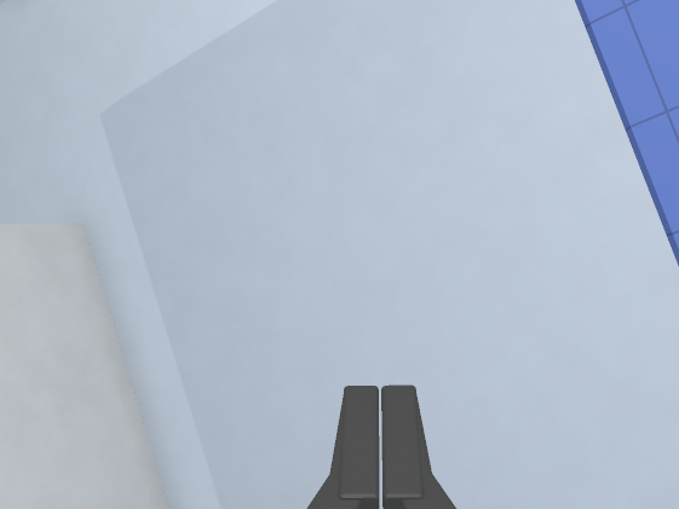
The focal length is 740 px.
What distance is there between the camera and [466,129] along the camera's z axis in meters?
0.952

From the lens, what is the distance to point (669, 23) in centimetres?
21.9

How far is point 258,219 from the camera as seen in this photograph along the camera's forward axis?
3.667 ft

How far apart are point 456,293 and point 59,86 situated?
0.805m

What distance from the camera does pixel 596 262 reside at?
0.880 meters

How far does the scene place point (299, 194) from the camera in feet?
3.544

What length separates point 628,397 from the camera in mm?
869

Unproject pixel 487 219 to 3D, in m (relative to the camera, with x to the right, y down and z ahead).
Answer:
(0.191, -0.045, 0.944)

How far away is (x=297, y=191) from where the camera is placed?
1082 millimetres

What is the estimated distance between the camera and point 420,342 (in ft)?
3.275

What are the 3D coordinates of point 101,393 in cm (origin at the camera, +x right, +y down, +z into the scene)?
(-38.2, 22.3, 119.6)

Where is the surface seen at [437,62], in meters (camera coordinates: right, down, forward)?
(0.130, -0.254, 0.966)

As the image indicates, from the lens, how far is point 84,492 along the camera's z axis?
110.7 cm

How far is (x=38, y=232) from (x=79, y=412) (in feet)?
0.973
